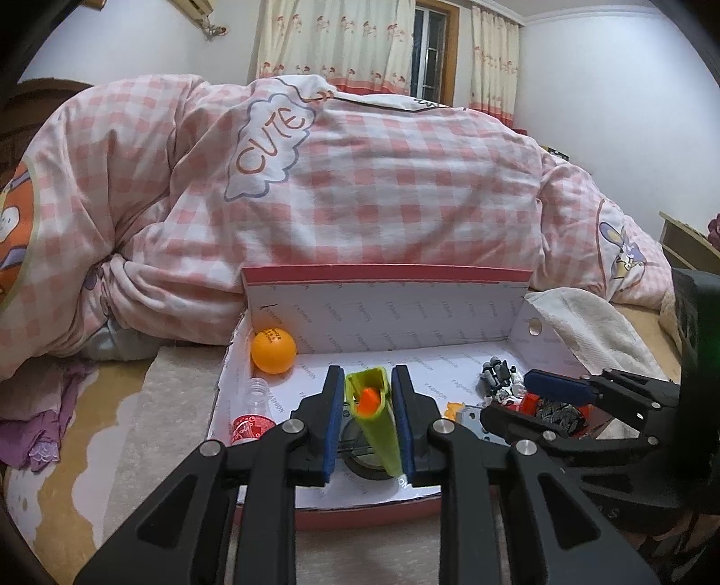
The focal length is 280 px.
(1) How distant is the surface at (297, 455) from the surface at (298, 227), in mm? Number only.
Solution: 180
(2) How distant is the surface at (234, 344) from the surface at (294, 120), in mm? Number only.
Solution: 224
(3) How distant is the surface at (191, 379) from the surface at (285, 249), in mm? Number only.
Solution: 144
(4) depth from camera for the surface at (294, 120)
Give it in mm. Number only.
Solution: 233
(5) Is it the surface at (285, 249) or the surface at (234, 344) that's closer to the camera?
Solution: surface at (234, 344)
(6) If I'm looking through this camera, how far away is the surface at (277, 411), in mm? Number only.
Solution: 194
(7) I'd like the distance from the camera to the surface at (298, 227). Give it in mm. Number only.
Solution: 212
